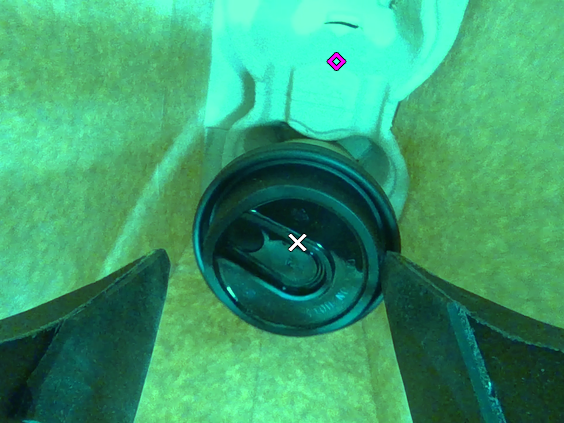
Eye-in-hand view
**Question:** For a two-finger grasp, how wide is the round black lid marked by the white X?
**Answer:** 8.4 cm

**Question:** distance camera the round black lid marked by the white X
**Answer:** 14.9 cm

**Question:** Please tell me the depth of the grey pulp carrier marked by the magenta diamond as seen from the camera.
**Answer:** 22.5 cm

